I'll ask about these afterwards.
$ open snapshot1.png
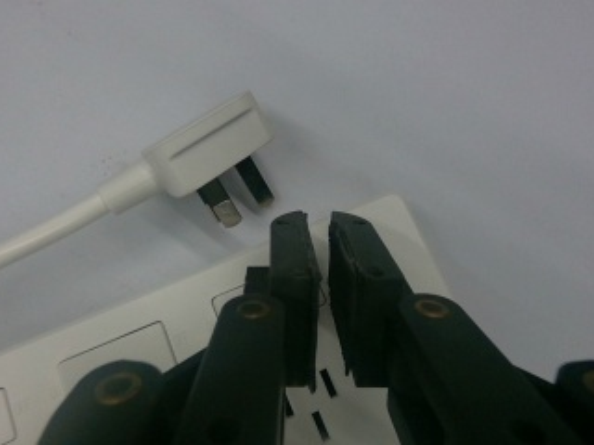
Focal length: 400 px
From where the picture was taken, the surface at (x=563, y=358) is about 13.7 cm away.
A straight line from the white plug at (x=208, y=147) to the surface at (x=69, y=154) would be 6.7 cm long.
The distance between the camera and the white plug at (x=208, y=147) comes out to 11.2 cm.
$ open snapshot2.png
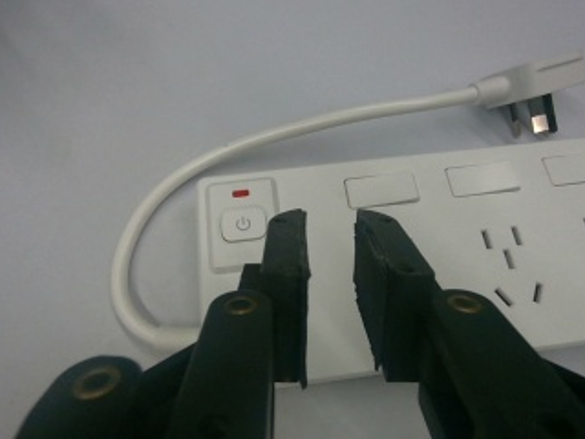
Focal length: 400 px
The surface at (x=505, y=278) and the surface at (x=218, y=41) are 19.3 cm apart.
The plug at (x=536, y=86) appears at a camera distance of 17.6 cm.
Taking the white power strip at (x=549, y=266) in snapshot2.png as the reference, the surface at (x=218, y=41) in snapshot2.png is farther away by 7.5 cm.
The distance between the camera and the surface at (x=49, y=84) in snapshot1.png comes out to 15.0 cm.
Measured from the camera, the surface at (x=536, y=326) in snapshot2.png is 14.6 cm away.
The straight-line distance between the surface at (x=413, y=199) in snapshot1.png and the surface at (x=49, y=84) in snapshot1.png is 14.4 cm.
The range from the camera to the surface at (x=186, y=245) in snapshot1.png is 13.9 cm.
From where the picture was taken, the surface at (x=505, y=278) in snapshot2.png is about 15.2 cm away.
